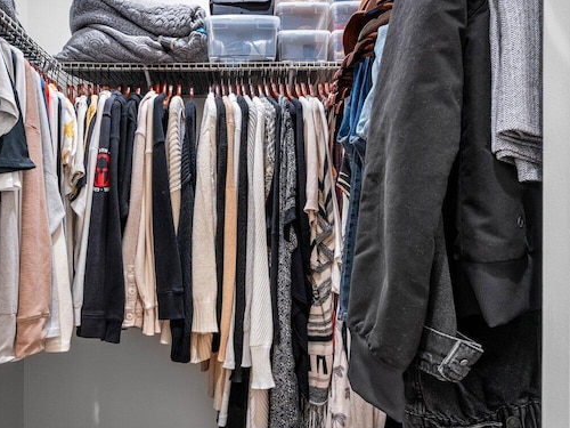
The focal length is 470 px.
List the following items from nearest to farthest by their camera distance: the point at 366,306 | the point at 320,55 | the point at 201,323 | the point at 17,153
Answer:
1. the point at 366,306
2. the point at 17,153
3. the point at 201,323
4. the point at 320,55

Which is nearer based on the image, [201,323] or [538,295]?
[538,295]

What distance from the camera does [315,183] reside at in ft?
4.73

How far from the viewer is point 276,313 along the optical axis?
1.43 metres

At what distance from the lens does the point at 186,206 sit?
1463mm

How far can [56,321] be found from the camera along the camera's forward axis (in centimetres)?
121

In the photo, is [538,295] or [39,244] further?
[39,244]

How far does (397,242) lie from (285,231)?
2.89 ft

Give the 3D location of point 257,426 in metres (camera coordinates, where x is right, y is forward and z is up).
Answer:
(-0.09, 1.45, -0.66)

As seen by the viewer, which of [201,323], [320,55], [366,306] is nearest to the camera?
[366,306]

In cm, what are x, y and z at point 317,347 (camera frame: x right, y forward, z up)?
(10, 143, -41)

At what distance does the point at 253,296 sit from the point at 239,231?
0.68 feet

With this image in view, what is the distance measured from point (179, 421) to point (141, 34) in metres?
1.54

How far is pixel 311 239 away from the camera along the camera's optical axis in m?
1.47

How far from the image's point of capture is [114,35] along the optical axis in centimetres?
164

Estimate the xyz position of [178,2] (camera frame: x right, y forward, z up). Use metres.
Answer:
(-0.45, 2.03, 0.90)

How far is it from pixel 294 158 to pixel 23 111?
2.45 ft

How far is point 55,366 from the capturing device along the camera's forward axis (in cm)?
196

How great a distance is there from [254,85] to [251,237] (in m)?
0.71

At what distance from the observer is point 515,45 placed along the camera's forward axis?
0.57 m

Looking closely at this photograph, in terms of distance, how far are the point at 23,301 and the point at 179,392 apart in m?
1.03

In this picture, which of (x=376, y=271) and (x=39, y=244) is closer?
(x=376, y=271)

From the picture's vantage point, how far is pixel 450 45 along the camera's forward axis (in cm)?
59
